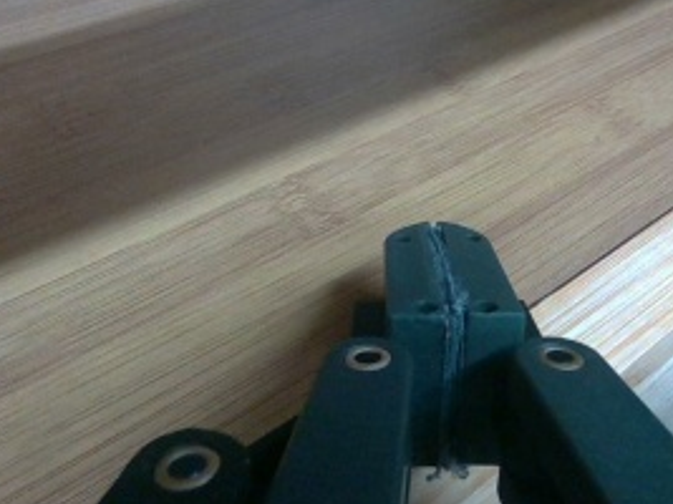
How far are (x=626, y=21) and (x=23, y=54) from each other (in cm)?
19.4

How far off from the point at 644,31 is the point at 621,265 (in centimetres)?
10.7

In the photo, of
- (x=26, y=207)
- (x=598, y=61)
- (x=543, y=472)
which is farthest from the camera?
(x=598, y=61)

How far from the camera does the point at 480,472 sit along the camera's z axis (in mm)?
80

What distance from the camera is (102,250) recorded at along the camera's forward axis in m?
0.12

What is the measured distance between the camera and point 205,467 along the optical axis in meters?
0.06

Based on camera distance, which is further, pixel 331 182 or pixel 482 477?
pixel 331 182

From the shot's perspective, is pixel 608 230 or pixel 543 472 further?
pixel 608 230

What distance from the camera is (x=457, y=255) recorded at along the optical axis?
3.54 inches

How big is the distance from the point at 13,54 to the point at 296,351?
0.426ft

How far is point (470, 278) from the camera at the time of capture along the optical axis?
83 mm

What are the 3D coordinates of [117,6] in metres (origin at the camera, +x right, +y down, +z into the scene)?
(-0.071, -0.080, 0.184)

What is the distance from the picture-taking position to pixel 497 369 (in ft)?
0.25

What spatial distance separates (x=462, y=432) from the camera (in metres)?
0.08

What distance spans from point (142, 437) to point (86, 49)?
12.4 centimetres

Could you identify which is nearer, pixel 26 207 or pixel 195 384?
pixel 195 384

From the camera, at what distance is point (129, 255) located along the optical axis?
122 mm

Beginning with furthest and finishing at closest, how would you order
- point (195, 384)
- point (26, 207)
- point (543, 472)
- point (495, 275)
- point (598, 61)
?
point (598, 61) > point (26, 207) > point (195, 384) > point (495, 275) > point (543, 472)

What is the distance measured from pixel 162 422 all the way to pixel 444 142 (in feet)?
0.31

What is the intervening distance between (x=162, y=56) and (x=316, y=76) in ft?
0.15

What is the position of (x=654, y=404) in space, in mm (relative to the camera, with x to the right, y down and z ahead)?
(177, 85, 290)

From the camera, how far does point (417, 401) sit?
0.08m

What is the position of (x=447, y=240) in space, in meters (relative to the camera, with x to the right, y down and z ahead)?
(0.020, -0.002, 0.095)
